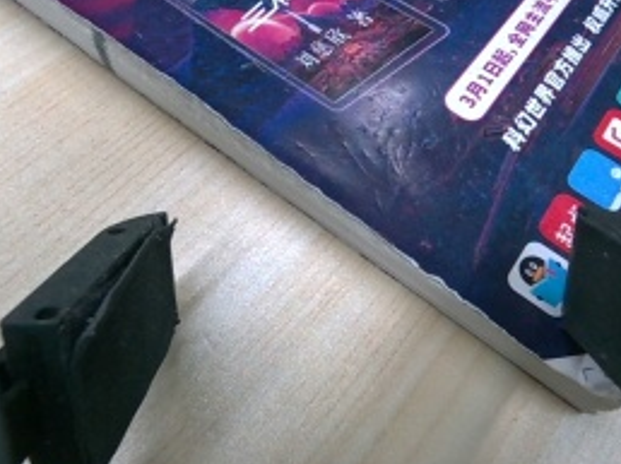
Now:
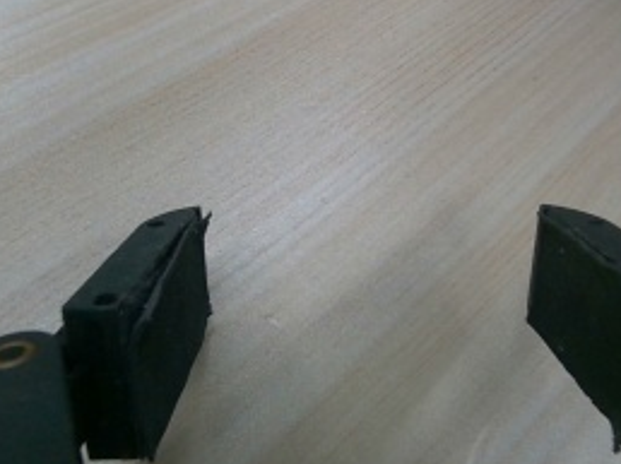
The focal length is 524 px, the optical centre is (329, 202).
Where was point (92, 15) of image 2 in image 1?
out of view
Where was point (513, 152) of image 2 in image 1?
[280, 210]
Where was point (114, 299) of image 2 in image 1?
on the gripper
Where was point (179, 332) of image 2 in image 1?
on the gripper
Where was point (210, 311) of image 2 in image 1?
on the gripper
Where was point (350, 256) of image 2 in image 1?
hidden
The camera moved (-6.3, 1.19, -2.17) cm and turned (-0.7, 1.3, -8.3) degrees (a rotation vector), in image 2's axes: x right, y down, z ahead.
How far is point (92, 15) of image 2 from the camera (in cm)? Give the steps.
Same point in image 1: out of view, so can't triangulate
Depth ≈ 13.6 cm
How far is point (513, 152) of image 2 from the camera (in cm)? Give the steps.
Same point in image 1: (280, 210)
Lens distortion: small
With the camera's turn undone = (280, 210) rotated by (0.7, -1.3, 8.3) degrees = (268, 196)
Disparity in x = 268 - 513 = -245 px
Pixels from centre = 268 - 329 = -61 px
Depth = (focal length · move right - pixels from centre · move ahead) / disparity = (524 · (-6.3) - (-61) · (-2.17)) / (-245) = (-3301.2 - 132.37) / (-245) = -3433.57 / (-245) = 14.0 cm
